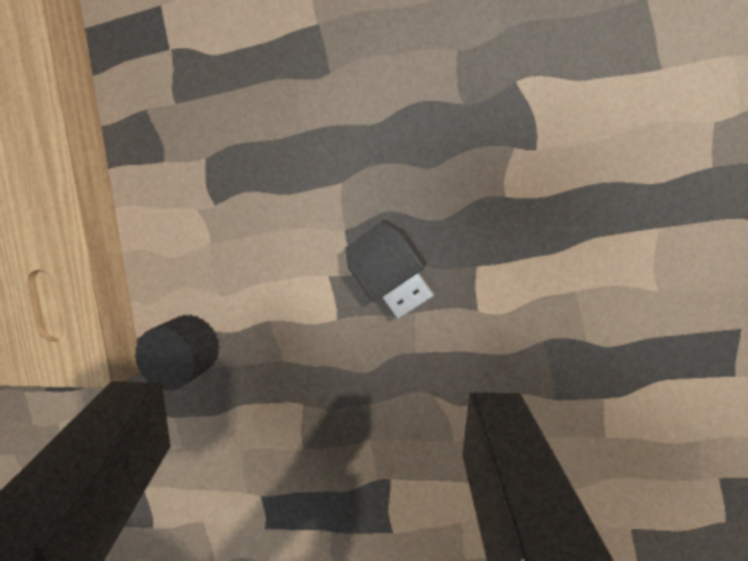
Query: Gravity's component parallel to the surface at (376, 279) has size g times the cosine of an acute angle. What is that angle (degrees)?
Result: 90
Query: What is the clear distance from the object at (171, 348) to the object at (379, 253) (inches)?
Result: 2.4
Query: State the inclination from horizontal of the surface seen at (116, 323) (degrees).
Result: 90
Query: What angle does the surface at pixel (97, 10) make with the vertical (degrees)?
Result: 90
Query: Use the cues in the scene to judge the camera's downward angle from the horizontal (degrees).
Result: 73
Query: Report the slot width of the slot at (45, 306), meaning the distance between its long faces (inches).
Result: 0.5
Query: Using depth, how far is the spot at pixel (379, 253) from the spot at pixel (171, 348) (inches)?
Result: 3.1
